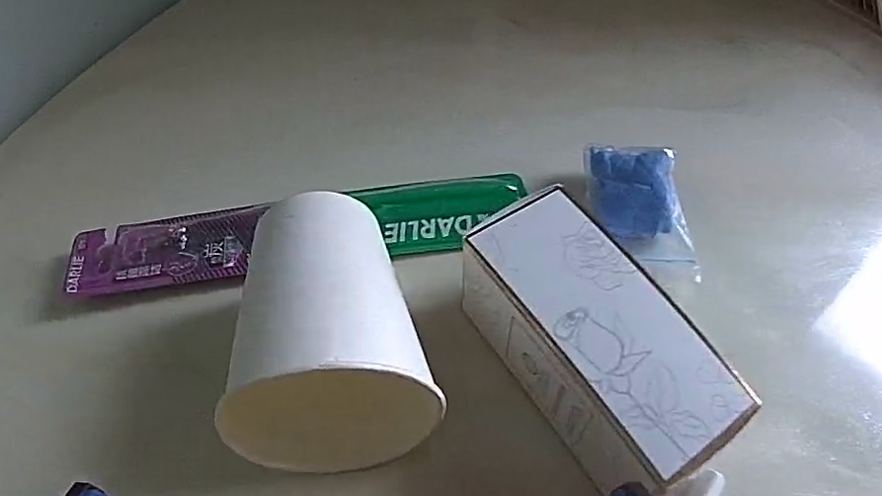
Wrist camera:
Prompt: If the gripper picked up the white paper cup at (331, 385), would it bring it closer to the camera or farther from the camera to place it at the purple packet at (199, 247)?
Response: Farther.

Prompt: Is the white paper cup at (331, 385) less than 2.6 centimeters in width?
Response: Nope.

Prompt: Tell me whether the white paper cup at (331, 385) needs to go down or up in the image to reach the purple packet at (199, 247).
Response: Up.

